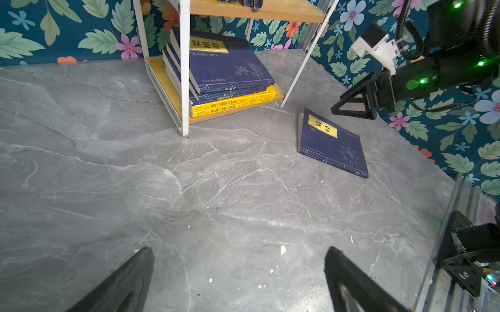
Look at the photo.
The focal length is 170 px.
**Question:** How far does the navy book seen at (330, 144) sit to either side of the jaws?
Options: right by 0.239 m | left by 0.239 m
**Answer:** right by 0.239 m

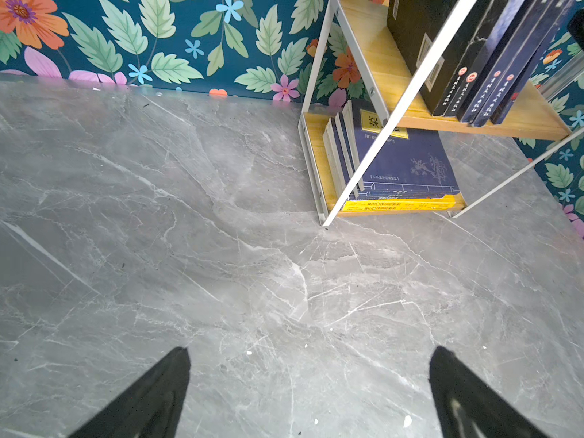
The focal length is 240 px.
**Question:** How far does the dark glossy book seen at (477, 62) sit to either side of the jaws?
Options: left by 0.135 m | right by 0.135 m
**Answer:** right by 0.135 m

